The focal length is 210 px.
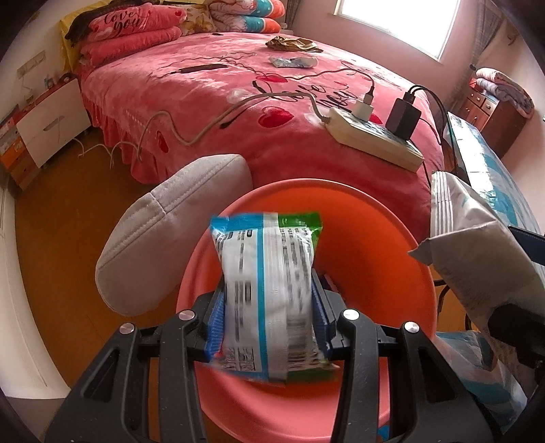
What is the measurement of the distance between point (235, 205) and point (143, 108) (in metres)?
0.471

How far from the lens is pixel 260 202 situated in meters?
0.165

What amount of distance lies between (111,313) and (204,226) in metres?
0.532

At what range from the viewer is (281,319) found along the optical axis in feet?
0.277

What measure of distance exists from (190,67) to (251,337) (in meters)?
0.658

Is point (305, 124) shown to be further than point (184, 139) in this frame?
No

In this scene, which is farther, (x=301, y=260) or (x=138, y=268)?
(x=138, y=268)

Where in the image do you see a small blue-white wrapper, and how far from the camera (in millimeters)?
(293, 62), 546 millimeters

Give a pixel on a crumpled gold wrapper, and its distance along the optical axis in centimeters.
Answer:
(293,44), 70.4 centimeters

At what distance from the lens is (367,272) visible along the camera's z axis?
0.650 ft

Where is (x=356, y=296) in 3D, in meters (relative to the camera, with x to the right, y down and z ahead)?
(0.094, 0.080, 0.202)

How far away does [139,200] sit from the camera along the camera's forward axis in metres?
0.177

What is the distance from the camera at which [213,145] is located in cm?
31.7

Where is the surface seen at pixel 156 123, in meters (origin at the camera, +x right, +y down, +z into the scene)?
(-0.257, -0.225, 0.386)

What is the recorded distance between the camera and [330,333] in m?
0.071

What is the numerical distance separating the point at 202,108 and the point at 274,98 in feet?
0.443

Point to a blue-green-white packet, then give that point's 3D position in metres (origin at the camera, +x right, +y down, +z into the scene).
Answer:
(269, 292), at (0.000, 0.032, 0.092)

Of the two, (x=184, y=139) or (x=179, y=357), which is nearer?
(x=179, y=357)

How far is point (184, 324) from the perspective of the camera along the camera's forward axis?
0.070m

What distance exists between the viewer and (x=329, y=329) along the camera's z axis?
72 mm
